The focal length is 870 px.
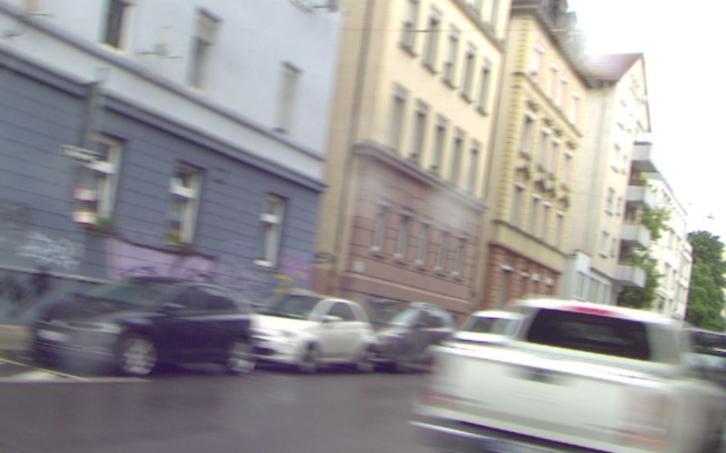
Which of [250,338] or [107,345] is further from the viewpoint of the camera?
[250,338]

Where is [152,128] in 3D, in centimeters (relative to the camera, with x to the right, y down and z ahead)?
(-445, -198, 1818)

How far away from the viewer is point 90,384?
10.8 meters

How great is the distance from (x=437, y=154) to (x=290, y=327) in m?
17.5

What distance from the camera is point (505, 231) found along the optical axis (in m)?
39.7

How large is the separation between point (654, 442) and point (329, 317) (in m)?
12.2

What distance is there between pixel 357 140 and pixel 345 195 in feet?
5.55

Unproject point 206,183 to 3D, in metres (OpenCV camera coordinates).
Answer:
(-3.65, -0.95, 20.02)

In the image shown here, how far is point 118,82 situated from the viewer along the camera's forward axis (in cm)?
1730

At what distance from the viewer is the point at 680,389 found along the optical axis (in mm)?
6983

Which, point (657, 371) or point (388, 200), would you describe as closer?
point (657, 371)

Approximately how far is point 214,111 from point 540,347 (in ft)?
44.5

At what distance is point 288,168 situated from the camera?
23.3 m

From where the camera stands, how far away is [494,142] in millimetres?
40035

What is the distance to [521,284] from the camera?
1710 inches

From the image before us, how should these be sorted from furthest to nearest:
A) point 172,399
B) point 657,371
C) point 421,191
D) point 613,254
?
point 613,254
point 421,191
point 172,399
point 657,371

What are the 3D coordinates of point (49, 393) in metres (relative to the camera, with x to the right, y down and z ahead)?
(-3.59, 1.84, 9.58)

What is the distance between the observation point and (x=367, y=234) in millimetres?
27635

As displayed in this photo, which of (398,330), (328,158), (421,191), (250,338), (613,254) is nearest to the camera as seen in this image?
(250,338)

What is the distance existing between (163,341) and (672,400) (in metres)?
8.00

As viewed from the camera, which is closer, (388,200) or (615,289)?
(388,200)

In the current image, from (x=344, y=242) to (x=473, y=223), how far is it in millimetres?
9770

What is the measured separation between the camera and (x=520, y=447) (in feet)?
21.3
